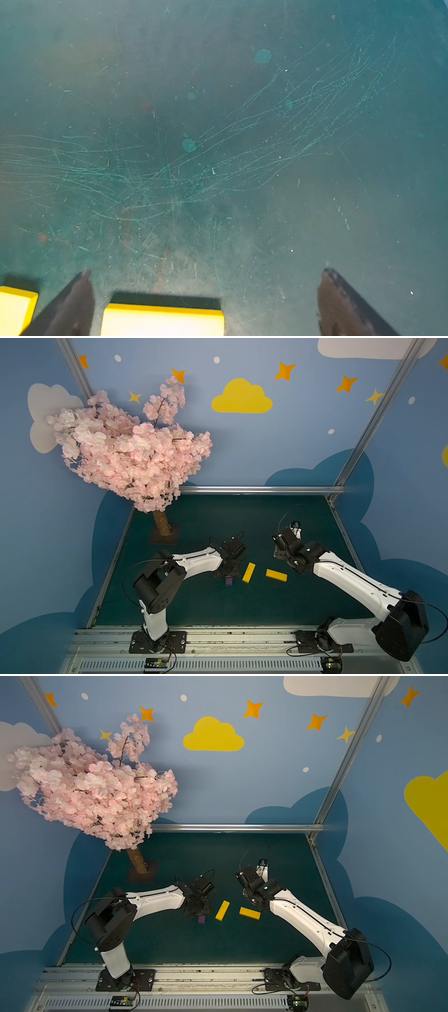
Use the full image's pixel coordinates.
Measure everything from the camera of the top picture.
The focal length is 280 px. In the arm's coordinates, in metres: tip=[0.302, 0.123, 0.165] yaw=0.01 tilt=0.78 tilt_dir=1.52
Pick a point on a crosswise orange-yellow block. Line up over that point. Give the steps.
Crosswise orange-yellow block: at (160, 334)
Spot straight below the gripper: (189, 260)
Error right in the picture ≈ -0.021 m
Error up in the picture ≈ -0.049 m
Picture right, in the arm's axes = (cos(yaw), sin(yaw)) = (cos(0.01), sin(0.01)) = (1.000, 0.010)
Picture up, in the arm's axes = (-sin(yaw), cos(yaw)) = (-0.010, 1.000)
Move = error right × picture right + error up × picture up = -0.021 × (1.000, 0.010) + (-0.049) × (-0.010, 1.000) = (-0.021, -0.049) m
Target = tip + move = (0.302, 0.123) + (-0.021, -0.049) = (0.281, 0.074) m
Distance to move = √((-0.021)² + (-0.049)²) = 0.053 m
Lined up to begin with (within 0.02 m)? 0.053 ≥ 0.02, so no
